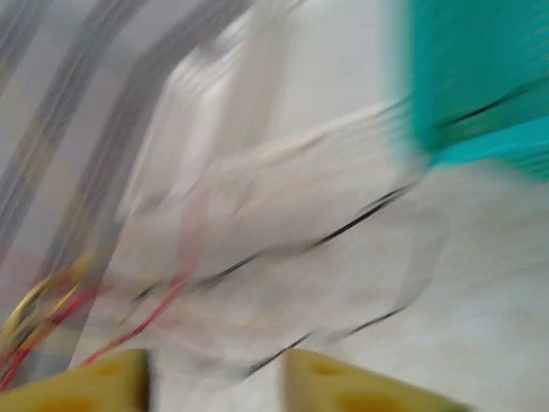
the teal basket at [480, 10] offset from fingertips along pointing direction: 34 cm
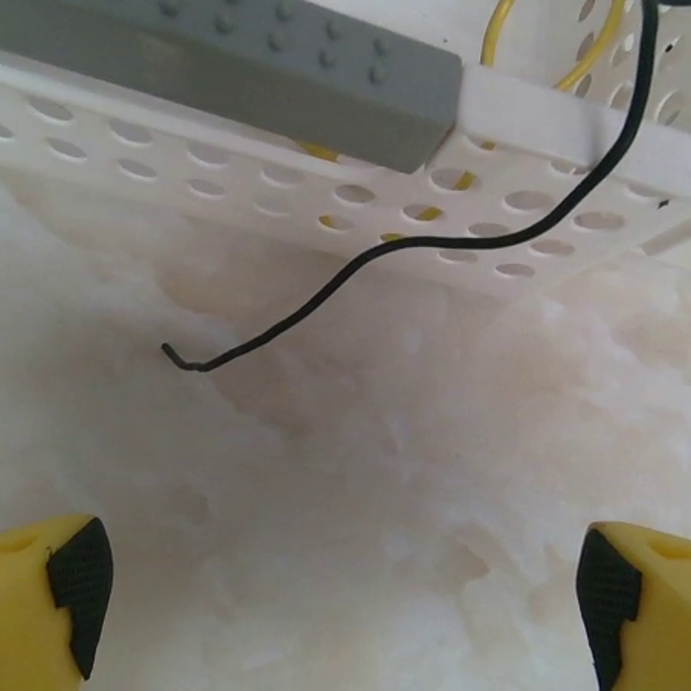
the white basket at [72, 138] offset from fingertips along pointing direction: 5 cm
